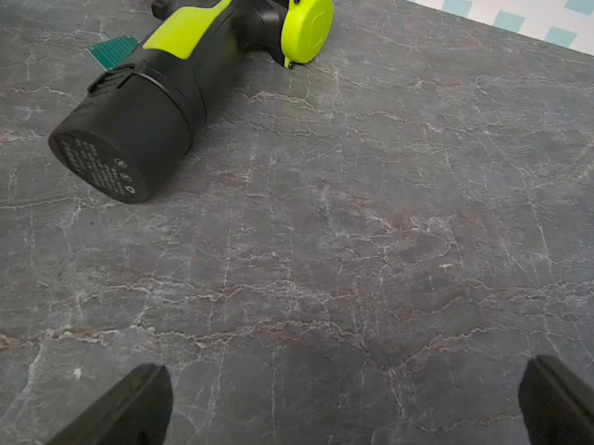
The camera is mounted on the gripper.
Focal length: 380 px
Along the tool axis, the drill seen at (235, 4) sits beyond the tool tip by 20.4 centimeters.
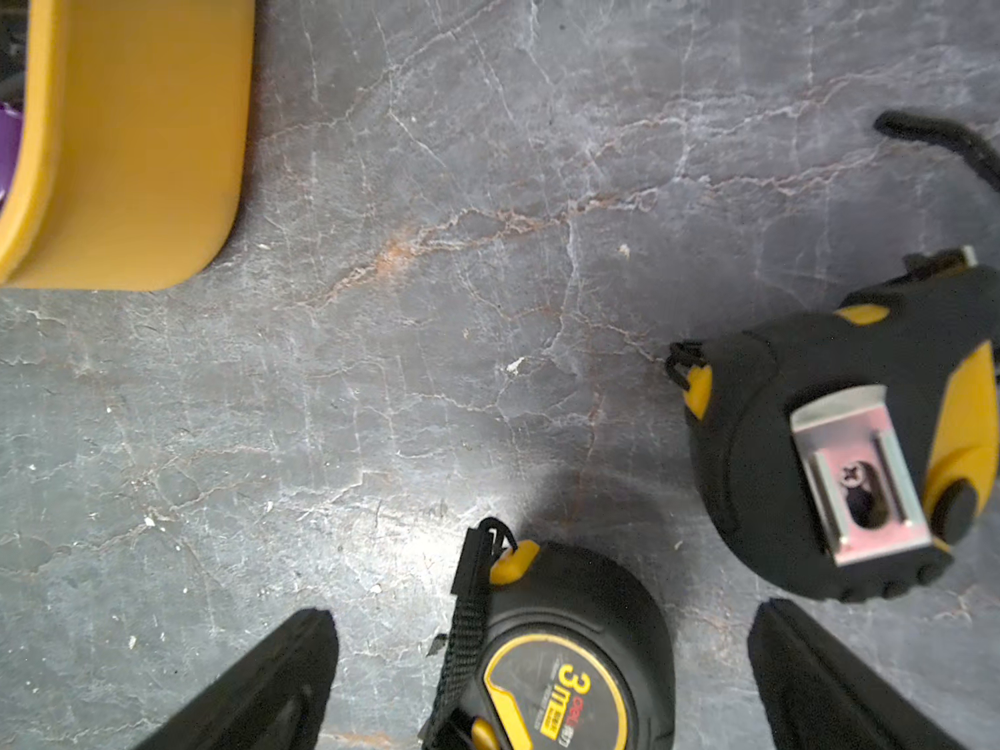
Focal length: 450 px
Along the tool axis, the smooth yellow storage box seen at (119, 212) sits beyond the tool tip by 7.1 centimeters.
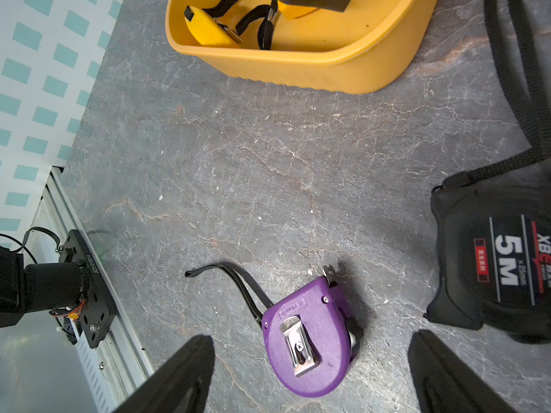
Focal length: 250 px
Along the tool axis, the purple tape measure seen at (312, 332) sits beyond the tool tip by 5.7 centimeters.
